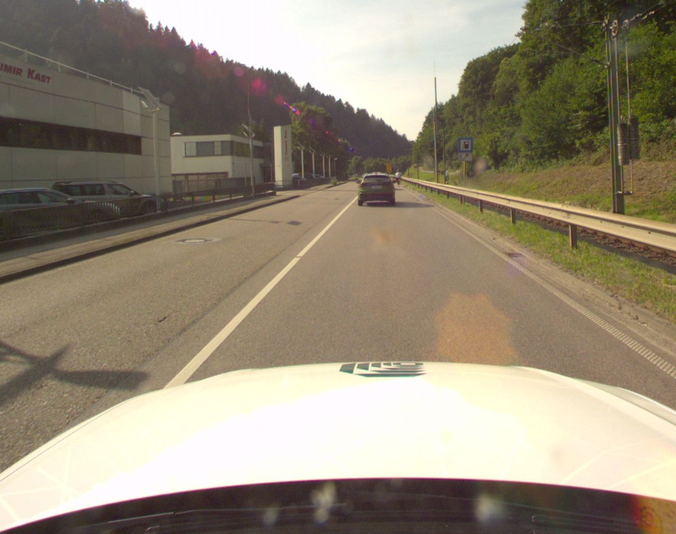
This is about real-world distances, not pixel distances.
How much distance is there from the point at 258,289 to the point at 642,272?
504 cm

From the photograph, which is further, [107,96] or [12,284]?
[107,96]

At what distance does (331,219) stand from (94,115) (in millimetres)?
18411

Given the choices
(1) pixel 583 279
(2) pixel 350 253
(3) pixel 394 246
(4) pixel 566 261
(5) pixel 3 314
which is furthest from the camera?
(3) pixel 394 246

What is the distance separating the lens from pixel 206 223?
16.6m

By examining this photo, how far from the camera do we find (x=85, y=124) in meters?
27.2

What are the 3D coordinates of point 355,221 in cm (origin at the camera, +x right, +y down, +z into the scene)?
(57, -144, 1599)

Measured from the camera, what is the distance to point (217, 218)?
57.8ft

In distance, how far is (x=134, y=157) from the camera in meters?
32.9

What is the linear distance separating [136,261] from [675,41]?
27.2 metres

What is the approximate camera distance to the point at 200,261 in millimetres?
9178

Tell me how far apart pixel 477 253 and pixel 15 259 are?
8.32 m

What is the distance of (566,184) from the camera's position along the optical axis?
30744 millimetres

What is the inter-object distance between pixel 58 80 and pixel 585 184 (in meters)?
28.7

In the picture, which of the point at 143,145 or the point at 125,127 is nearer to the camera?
the point at 125,127

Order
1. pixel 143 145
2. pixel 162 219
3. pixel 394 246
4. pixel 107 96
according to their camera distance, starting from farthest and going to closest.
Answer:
pixel 143 145, pixel 107 96, pixel 162 219, pixel 394 246

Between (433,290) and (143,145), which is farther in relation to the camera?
(143,145)

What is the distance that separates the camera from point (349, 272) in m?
7.94

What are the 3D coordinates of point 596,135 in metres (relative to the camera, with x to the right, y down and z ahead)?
(17.72, -8.77, 32.85)

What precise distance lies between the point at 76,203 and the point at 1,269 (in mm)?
8228

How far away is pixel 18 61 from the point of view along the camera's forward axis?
22336 millimetres

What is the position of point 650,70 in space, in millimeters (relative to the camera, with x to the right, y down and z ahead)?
(16215, -9888, 24007)

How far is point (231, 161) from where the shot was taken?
55.0m
